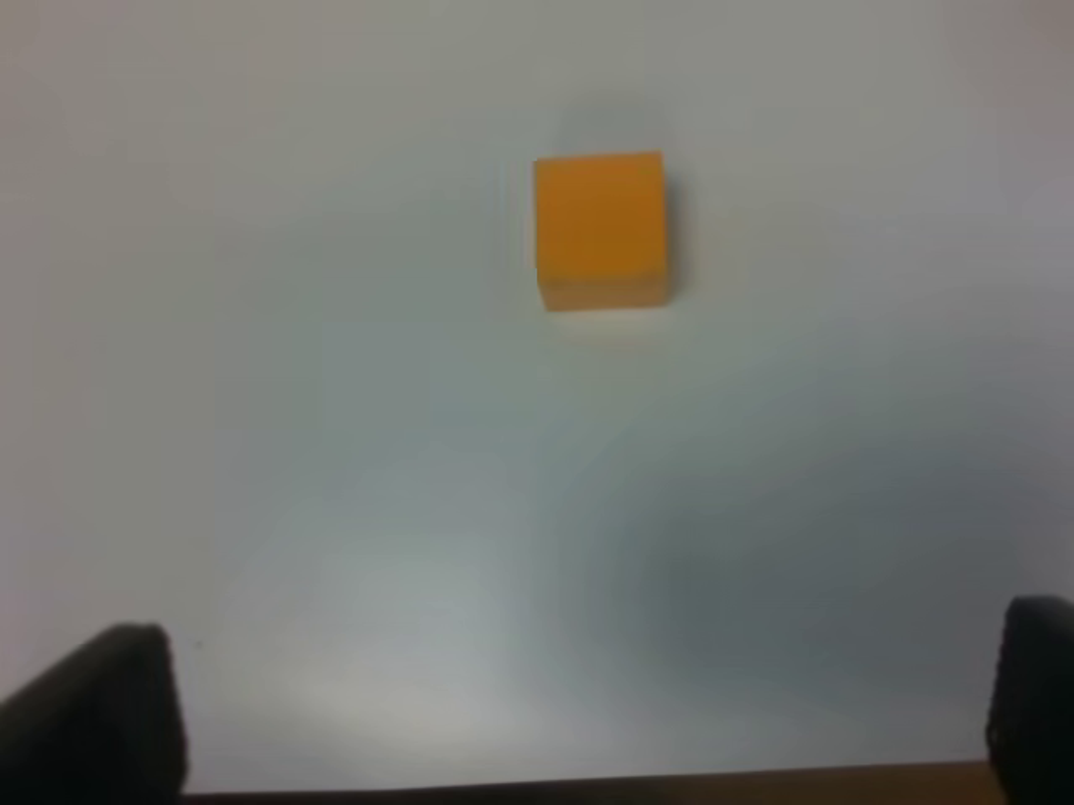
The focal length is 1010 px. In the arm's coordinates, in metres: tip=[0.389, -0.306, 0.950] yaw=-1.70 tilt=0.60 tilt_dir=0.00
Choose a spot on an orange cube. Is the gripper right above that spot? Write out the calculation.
Orange cube: pixel (599, 228)
Where the gripper would land: (604, 634)
Gap right in the image ≈ 0.002 m
Gap up in the image ≈ 0.121 m
Image right, in the arm's axes = (cos(yaw), sin(yaw)) = (cos(-1.70), sin(-1.70)) = (-0.129, -0.992)
Image up, in the arm's axes = (-sin(yaw), cos(yaw)) = (0.992, -0.129)
Move = gap right × image right + gap up × image up = 0.002 × (-0.129, -0.992) + 0.121 × (0.992, -0.129) = (0.120, -0.018) m
Goal = tip + move = (0.389, -0.306) + (0.120, -0.018) = (0.509, -0.324) m
Distance to move = √(0.120² + (-0.018)²) = 0.121 m
Lined up (within 0.02 m)? 0.121 ≥ 0.02, so no
